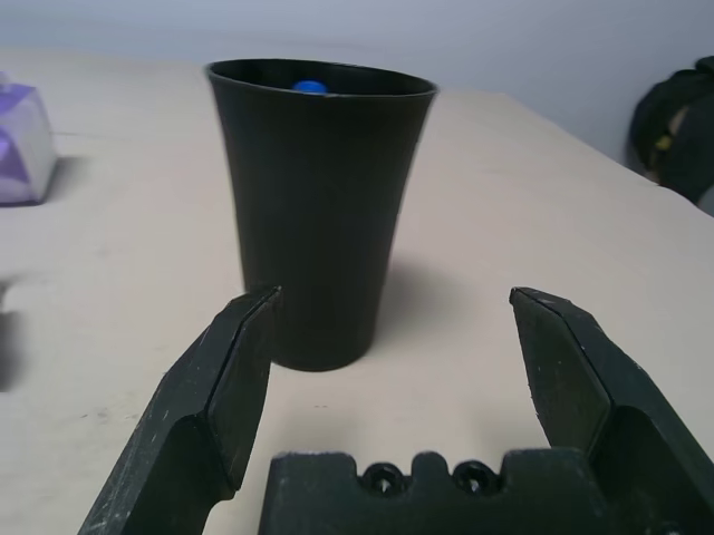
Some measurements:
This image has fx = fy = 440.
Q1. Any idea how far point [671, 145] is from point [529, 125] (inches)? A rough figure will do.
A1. 29 in

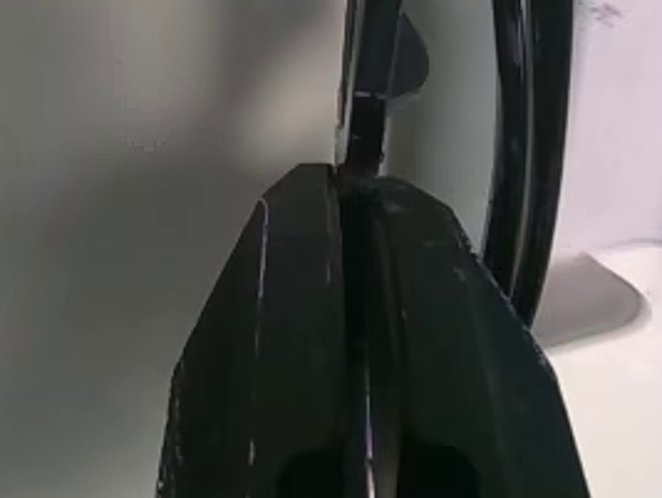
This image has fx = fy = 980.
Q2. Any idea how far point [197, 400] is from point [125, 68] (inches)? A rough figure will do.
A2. 3 in

